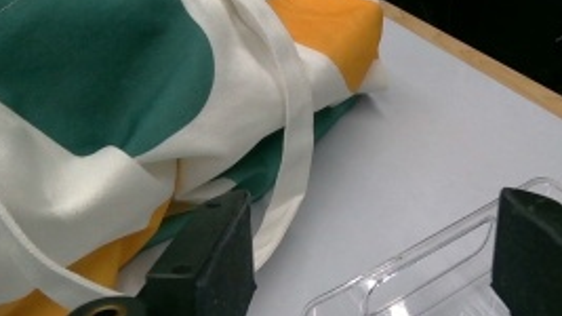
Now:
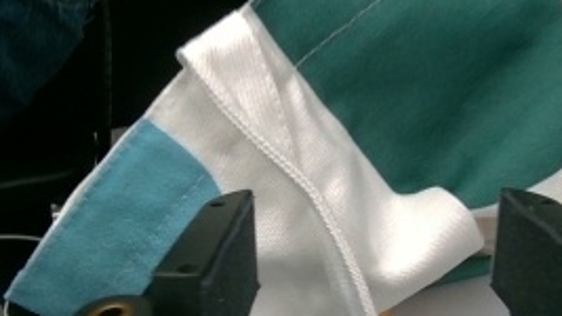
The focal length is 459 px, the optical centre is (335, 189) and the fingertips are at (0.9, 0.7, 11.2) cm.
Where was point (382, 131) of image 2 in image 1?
[50, 107]
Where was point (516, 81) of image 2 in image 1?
[159, 59]
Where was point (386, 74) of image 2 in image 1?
[35, 61]
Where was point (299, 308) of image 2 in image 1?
out of view
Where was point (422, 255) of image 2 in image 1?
[93, 195]
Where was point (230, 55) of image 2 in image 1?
out of view
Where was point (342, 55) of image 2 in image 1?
out of view
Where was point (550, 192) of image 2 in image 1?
[190, 135]
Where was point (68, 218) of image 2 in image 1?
out of view
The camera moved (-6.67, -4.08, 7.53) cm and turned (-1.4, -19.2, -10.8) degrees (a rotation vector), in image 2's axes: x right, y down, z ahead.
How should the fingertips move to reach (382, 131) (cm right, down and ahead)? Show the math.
Same point in image 1: (50, 107)
Lens distortion: small
Corrected for the turn = (50, 107) rotated by (1.4, 19.2, 10.8) degrees = (248, 74)
Shift in x = 248 − 382 = -134 px
Pixels from centre = 248 − 335 = -87 px
Depth = (focal length × move right − pixels from centre × move ahead) ÷ shift = (459 × (-6.67) − (-87) × 7.53) ÷ (-134) = (-3061.53 − (-655.11)) ÷ (-134) = -2406.42 ÷ (-134) = 18.0 cm
Right of the camera = (x − centre x) × depth ÷ focal length = (382 − 335) × 18.0 ÷ 459 = 1.8 cm
Down from the camera = (y − centre y) × depth ÷ focal length = (131 − 189) × 18.0 ÷ 459 = -2.3 cm
From the fingertips = (right, down, depth) − fingertips = (1.8, -2.3, 18.0) − (0.9, 0.7, 11.2) = (0.9, -3.0, 6.8) cm
Between the fingers? no
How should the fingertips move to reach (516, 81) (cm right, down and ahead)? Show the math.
Same point in image 1: (159, 59)
Lens distortion: small
Corrected for the turn = (159, 59) rotated by (1.4, 19.2, 10.8) degrees = (346, 40)
Shift in x = 346 − 516 = -170 px
Pixels from centre = 346 − 335 = 11 px
Depth = (focal length × move right − pixels from centre × move ahead) ÷ shift = (459 × (-6.67) − 11 × 7.53) ÷ (-170) = (-3061.53 − 82.83) ÷ (-170) = -3144.36 ÷ (-170) = 18.5 cm
Right of the camera = (x − centre x) × depth ÷ focal length = (516 − 335) × 18.5 ÷ 459 = 7.3 cm
Down from the camera = (y − centre y) × depth ÷ focal length = (81 − 189) × 18.5 ÷ 459 = -4.4 cm
From the fingertips = (right, down, depth) − fingertips = (7.3, -4.4, 18.5) − (0.9, 0.7, 11.2) = (6.4, -5.1, 7.3) cm
Between the fingers? no
